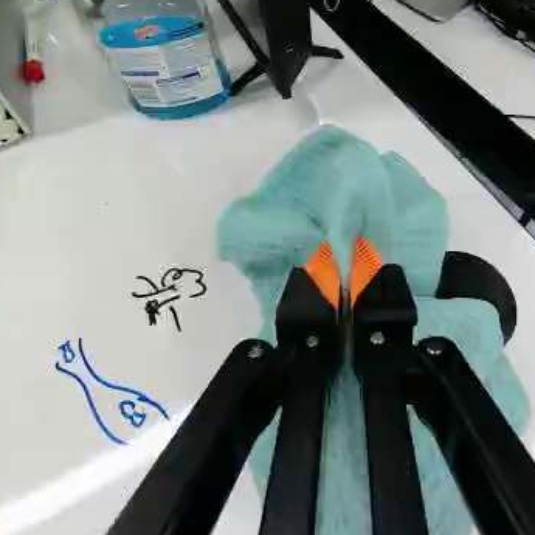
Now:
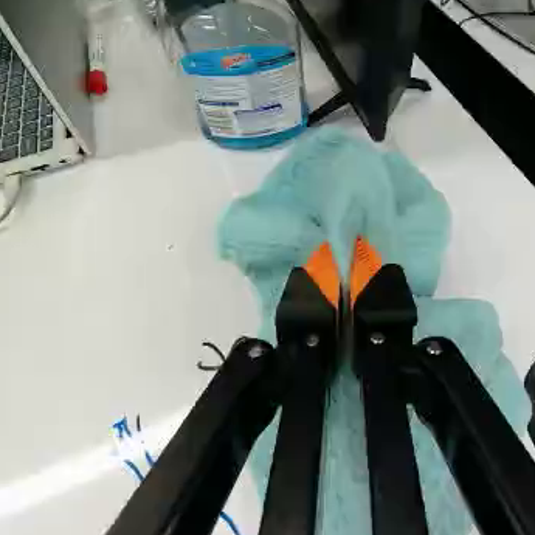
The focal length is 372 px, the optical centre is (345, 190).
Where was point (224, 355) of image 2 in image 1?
[155, 284]
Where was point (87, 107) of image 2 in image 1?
[26, 93]
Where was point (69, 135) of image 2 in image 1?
[8, 117]
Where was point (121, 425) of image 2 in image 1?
[65, 347]
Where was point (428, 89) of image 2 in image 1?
[341, 57]
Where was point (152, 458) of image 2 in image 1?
[93, 368]
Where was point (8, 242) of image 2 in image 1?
out of view
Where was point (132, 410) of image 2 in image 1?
[74, 336]
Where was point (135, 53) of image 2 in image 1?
[71, 44]
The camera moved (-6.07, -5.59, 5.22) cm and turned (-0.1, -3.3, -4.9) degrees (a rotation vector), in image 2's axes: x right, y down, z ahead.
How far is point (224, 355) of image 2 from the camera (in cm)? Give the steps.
Same point in image 1: (155, 284)
Lens distortion: small
Corrected for the turn = (155, 284) rotated by (0.1, 3.3, 4.9) degrees = (174, 266)
Parallax in y = 266 - 355 = -89 px
Pixels from centre = 266 - 190 = 76 px
Depth = (focal length · move down - pixels from centre · move ahead) / parallax = (372 · (-5.59) - 76 · 5.22) / (-89) = (-2079.48 - 396.72) / (-89) = -2476.2 / (-89) = 27.8 cm
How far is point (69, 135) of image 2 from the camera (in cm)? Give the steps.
Same point in image 1: (8, 117)
Lens distortion: small
Corrected for the turn = (8, 117) rotated by (0.1, 3.3, 4.9) degrees = (52, 94)
Parallax in y = 94 - 135 = -41 px
Pixels from centre = 94 - 190 = -96 px
Depth = (focal length · move down - pixels from centre · move ahead) / parallax = (372 · (-5.59) - (-96) · 5.22) / (-41) = (-2079.48 - (-501.12)) / (-41) = -1578.36 / (-41) = 38.5 cm
